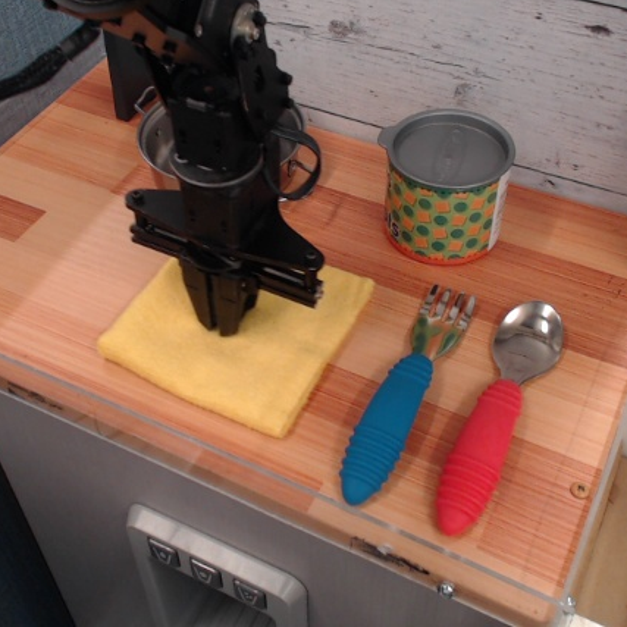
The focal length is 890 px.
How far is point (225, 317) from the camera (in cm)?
44.5
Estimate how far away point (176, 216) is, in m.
0.425
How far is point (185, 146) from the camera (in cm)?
37.7
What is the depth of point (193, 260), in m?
0.428
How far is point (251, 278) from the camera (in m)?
0.425
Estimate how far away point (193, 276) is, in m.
0.433
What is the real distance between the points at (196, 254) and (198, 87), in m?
0.094
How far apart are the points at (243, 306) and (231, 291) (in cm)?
1.0
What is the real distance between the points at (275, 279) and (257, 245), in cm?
2.0
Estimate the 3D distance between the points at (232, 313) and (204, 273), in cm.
2.4
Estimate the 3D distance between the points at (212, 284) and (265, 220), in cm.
4.8
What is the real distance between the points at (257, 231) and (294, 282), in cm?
3.0
